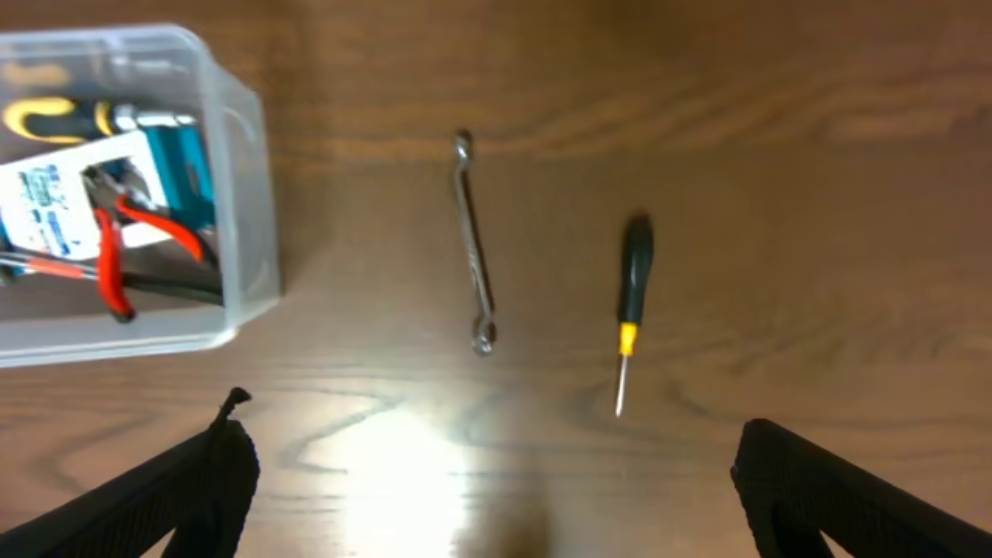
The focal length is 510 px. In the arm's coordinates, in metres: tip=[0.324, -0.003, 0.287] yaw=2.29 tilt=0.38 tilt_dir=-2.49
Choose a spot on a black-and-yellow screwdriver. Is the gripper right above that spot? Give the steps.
Black-and-yellow screwdriver: at (639, 237)
Where the gripper would land: (483, 304)
Error right in the image: about 0.116 m
Error up in the image: about 0.052 m
Image right, in the arm's axes = (cos(yaw), sin(yaw)) = (cos(2.29), sin(2.29)) = (-0.659, 0.752)
Image up, in the arm's axes = (-sin(yaw), cos(yaw)) = (-0.752, -0.659)
Move = error right * image right + error up * image up = 0.116 * (-0.659, 0.752) + 0.052 * (-0.752, -0.659) = (-0.116, 0.053) m
Target = tip + move = (0.324, -0.003) + (-0.116, 0.053) = (0.208, 0.050) m
Length of the move = sqrt((-0.116)^2 + 0.053^2) = 0.128 m
Lined up (within 0.02 m)? 0.128 >= 0.02, so no
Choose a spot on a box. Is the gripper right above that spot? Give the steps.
Box: at (146, 64)
Where the gripper would land: (483, 304)
Error right in the image: about -0.206 m
Error up in the image: about 0.154 m
Image right, in the arm's axes = (cos(yaw), sin(yaw)) = (cos(2.29), sin(2.29)) = (-0.659, 0.752)
Image up, in the arm's axes = (-sin(yaw), cos(yaw)) = (-0.752, -0.659)
Move = error right * image right + error up * image up = -0.206 * (-0.659, 0.752) + 0.154 * (-0.752, -0.659) = (0.020, -0.256) m
Target = tip + move = (0.324, -0.003) + (0.020, -0.256) = (0.344, -0.259) m
Length of the move = sqrt(0.020^2 + (-0.256)^2) = 0.257 m
Lined up (within 0.02 m)? 0.257 >= 0.02, so no
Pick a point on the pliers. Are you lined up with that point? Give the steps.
Pliers: at (118, 208)
Where the gripper would land: (483, 304)
Error right in the image: about -0.253 m
Error up in the image: about 0.069 m
Image right, in the arm's axes = (cos(yaw), sin(yaw)) = (cos(2.29), sin(2.29)) = (-0.659, 0.752)
Image up, in the arm's axes = (-sin(yaw), cos(yaw)) = (-0.752, -0.659)
Move = error right * image right + error up * image up = -0.253 * (-0.659, 0.752) + 0.069 * (-0.752, -0.659) = (0.115, -0.236) m
Target = tip + move = (0.324, -0.003) + (0.115, -0.236) = (0.439, -0.239) m
Length of the move = sqrt(0.115^2 + (-0.236)^2) = 0.263 m
Lined up (within 0.02 m)? 0.263 >= 0.02, so no
